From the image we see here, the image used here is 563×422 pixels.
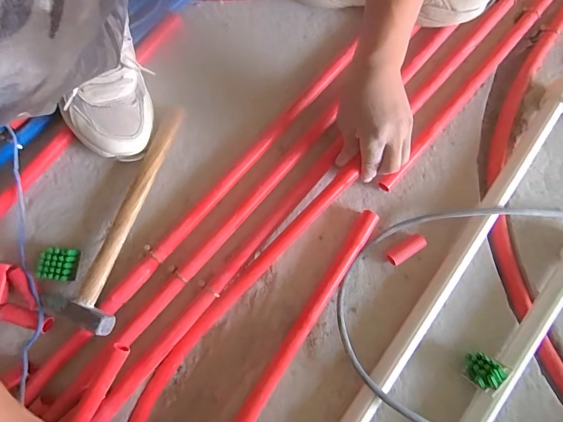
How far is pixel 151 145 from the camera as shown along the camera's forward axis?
1.506 feet

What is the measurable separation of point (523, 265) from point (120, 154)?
1.842 ft

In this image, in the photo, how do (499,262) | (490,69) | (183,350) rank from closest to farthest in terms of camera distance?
1. (183,350)
2. (499,262)
3. (490,69)

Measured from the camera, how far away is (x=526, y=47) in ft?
1.746

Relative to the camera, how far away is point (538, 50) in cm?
49.8

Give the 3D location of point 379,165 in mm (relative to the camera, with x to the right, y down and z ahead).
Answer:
(121, -56, 412)

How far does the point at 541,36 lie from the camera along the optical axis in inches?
20.14

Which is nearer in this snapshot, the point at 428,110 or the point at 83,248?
the point at 83,248

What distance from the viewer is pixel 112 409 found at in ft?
1.265

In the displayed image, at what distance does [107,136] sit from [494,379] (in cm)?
54.9

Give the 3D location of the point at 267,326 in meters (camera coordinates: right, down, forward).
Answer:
(-0.018, 0.149, 0.430)

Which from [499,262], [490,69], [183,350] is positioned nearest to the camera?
[183,350]

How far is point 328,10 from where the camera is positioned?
52.7cm

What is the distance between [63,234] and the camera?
17.71 inches

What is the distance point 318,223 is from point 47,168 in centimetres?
38.8

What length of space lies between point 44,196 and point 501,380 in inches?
24.63

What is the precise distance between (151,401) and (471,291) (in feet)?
1.408

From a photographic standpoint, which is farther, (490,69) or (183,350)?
(490,69)

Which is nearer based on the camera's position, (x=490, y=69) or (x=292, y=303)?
(x=292, y=303)

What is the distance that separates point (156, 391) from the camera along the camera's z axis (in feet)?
1.346

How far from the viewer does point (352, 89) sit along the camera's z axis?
379mm

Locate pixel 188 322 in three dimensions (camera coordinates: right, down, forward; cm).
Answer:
(-11.6, 13.9, 41.5)

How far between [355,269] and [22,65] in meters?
0.396
